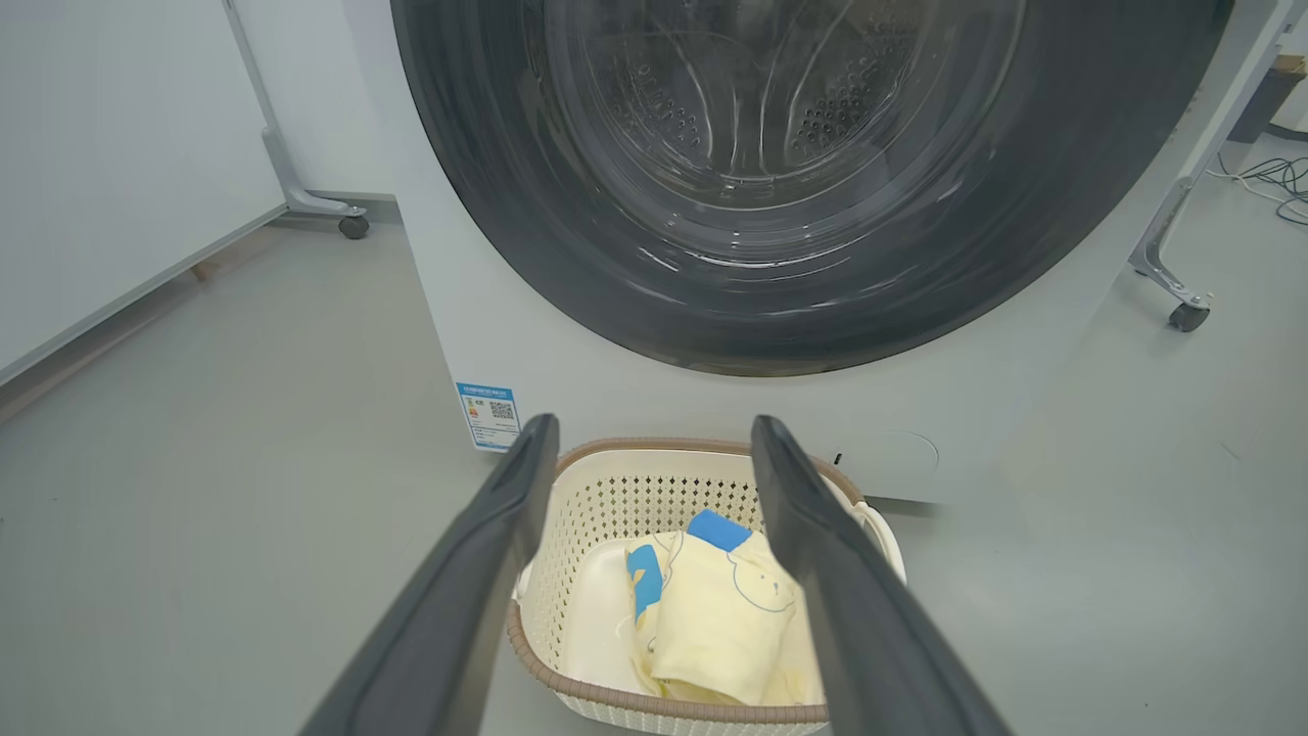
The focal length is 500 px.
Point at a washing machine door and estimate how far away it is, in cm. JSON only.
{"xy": [818, 255], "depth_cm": 39.8}
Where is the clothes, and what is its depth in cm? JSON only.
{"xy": [714, 624], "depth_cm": 38.0}
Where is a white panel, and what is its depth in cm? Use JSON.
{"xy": [101, 154], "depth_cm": 75.6}
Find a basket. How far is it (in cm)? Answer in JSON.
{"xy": [664, 447], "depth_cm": 48.5}
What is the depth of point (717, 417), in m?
0.520
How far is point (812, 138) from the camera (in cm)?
37.6
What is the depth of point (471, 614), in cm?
6.8
